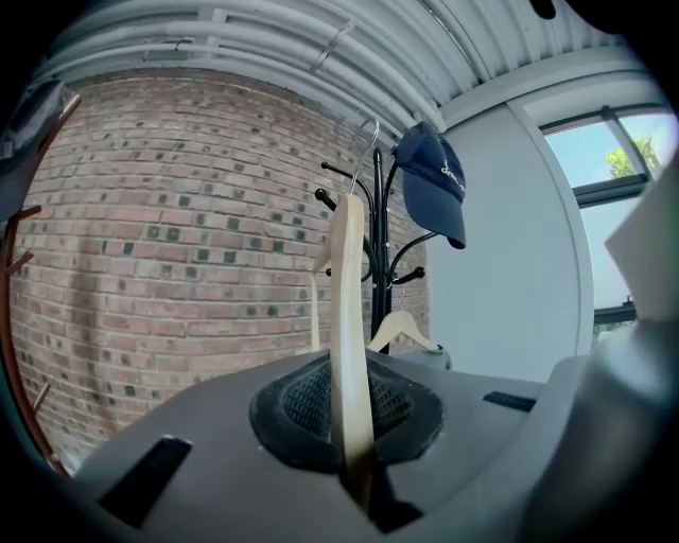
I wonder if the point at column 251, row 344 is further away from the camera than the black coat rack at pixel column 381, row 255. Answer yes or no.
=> yes
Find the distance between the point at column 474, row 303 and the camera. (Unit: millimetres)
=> 933 millimetres
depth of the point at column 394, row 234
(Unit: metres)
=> 1.006 metres
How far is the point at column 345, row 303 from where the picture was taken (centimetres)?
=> 9.0 centimetres
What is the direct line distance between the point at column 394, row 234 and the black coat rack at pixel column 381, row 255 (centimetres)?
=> 69.3 centimetres
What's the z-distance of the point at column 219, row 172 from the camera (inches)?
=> 18.3 inches
